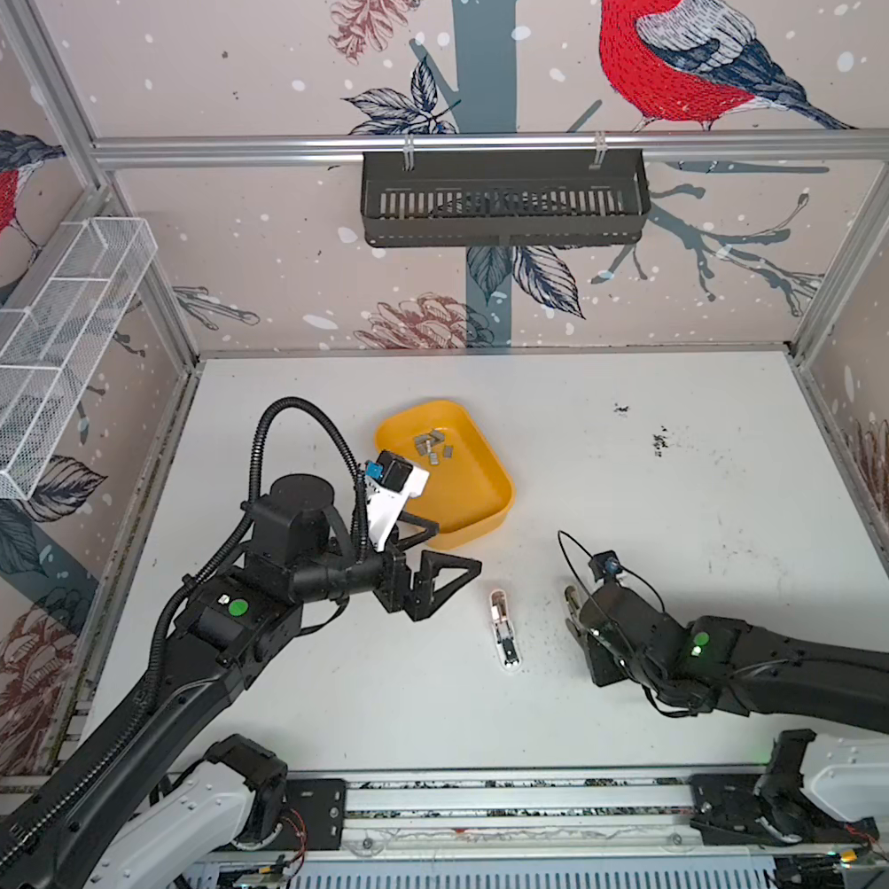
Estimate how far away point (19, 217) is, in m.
0.836
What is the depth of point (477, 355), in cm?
128.1
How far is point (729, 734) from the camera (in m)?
0.805
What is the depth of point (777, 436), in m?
1.112
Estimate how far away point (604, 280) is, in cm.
117.1
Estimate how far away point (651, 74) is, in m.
0.898
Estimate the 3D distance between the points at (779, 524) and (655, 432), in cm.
23.8
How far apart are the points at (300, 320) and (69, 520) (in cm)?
51.6
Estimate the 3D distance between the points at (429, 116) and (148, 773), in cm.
86.1
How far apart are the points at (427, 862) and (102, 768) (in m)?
0.435
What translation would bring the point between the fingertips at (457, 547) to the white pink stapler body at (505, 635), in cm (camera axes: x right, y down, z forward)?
6.3, 15.4, 16.1
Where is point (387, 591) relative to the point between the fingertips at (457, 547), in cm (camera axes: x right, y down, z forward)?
-6.8, 2.7, -7.7
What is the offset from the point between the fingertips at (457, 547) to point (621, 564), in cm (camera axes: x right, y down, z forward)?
19.8, 3.7, 7.5
